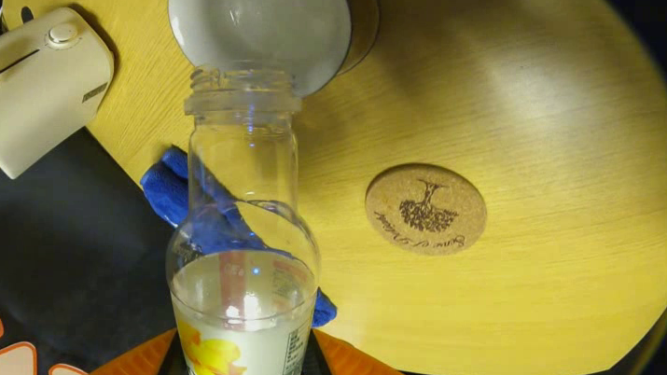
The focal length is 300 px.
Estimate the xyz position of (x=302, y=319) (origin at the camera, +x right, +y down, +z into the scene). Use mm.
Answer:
(-9, 52, 95)

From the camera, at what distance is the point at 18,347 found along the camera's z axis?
16.4 cm

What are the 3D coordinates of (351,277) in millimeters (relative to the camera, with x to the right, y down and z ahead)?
(24, 116, 331)

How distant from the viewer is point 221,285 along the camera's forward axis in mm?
81

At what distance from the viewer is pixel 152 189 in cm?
25.3

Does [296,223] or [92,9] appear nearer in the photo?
[296,223]

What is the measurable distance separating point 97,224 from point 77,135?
175 millimetres

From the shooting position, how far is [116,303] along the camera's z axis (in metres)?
0.33

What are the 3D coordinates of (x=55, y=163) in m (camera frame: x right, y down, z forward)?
(-0.407, -0.055, 0.303)

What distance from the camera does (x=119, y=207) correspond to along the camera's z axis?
1.232 feet

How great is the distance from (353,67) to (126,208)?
1.374ft

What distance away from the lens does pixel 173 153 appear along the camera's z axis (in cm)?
26.6

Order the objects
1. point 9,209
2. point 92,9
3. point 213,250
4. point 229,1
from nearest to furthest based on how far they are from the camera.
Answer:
point 213,250 < point 229,1 < point 92,9 < point 9,209

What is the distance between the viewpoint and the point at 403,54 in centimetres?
14.6

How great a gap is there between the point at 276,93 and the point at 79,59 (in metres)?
0.23

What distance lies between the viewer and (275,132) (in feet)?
0.29

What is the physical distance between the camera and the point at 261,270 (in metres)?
0.08

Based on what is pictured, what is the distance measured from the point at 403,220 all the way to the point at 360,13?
0.560 ft

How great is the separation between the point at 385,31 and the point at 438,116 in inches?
2.42

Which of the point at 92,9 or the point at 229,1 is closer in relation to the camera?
the point at 229,1

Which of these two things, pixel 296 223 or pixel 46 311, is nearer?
pixel 296 223

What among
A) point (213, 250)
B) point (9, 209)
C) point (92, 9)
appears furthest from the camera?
point (9, 209)

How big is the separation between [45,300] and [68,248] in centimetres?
9.9
